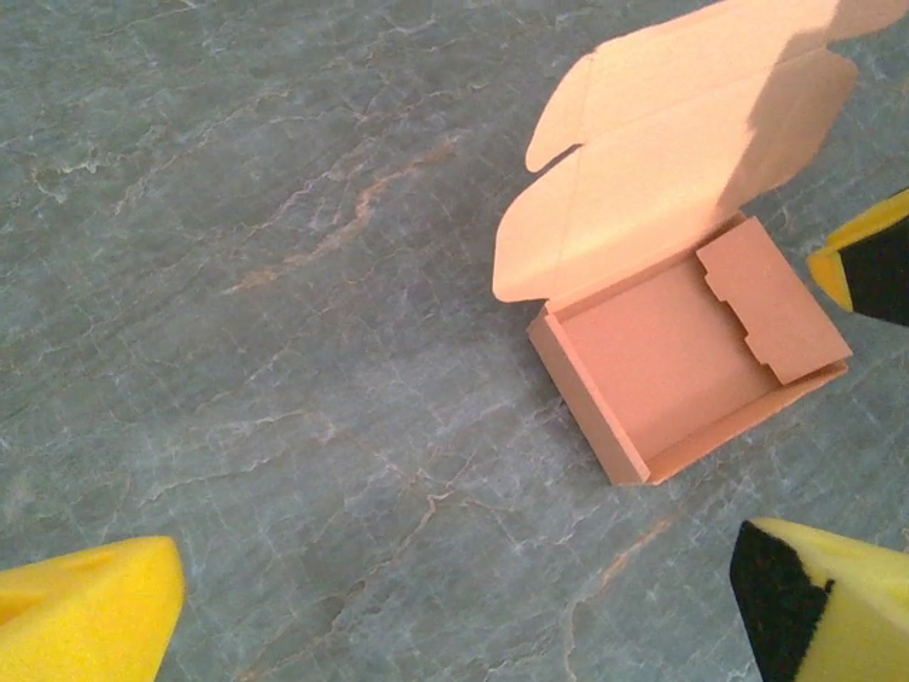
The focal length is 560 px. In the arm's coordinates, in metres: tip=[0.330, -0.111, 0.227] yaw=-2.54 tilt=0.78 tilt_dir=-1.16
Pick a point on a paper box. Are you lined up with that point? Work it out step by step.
Paper box: pixel (665, 355)
Spot straight below the gripper: (386, 532)
Error right in the image ≈ 0.169 m
Error up in the image ≈ 0.102 m
Image right, in the arm's axes = (cos(yaw), sin(yaw)) = (cos(-2.54), sin(-2.54)) = (-0.824, -0.566)
Image up, in the arm's axes = (-sin(yaw), cos(yaw)) = (0.566, -0.824)
Move = error right × image right + error up × image up = 0.169 × (-0.824, -0.566) + 0.102 × (0.566, -0.824) = (-0.082, -0.180) m
Target = tip + move = (0.330, -0.111) + (-0.082, -0.180) = (0.248, -0.291) m
Distance to move = √((-0.082)² + (-0.180)²) = 0.198 m
Lined up (within 0.02 m)? 0.198 ≥ 0.02, so no
